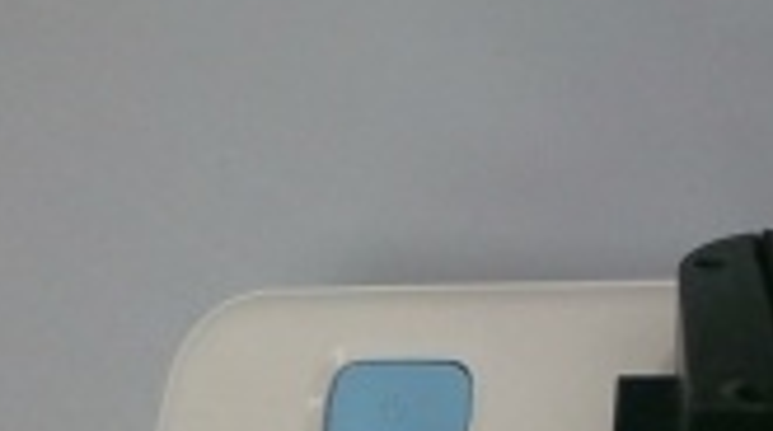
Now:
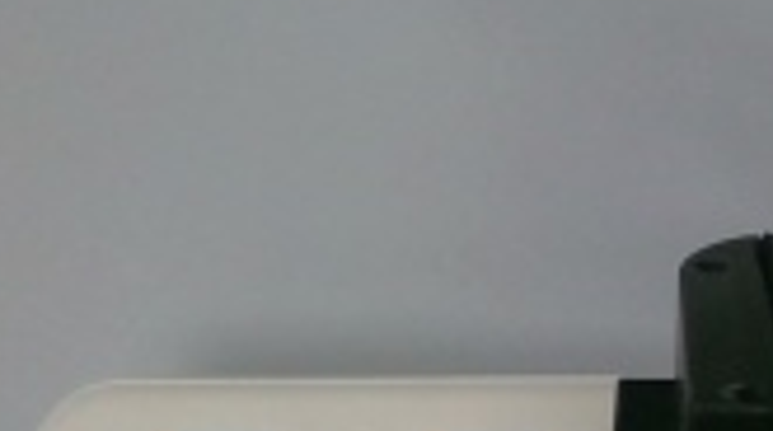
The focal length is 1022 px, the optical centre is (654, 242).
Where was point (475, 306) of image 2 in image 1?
[673, 218]
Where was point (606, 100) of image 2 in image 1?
out of view
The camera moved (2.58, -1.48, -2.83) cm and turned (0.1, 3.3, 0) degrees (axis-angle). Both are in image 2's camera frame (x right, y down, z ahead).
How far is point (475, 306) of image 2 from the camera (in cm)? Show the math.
Same point in image 1: (673, 218)
Lens distortion: small
Corrected for the turn = (673, 218) rotated by (-0.1, -3.3, 0) degrees = (614, 220)
Disparity in x = 614 - 475 = 139 px
Pixels from centre = 614 - 654 = -40 px
Depth = (focal length * move right - pixels from centre * move ahead) / disparity = (1022 * 2.58 - (-40) * (-2.83)) / 139 = (2636.76 - 113.2) / 139 = 2523.56 / 139 = 18.2 cm
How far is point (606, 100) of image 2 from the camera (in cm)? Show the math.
Same point in image 1: out of view, so can't triangulate
Depth: about 19.2 cm
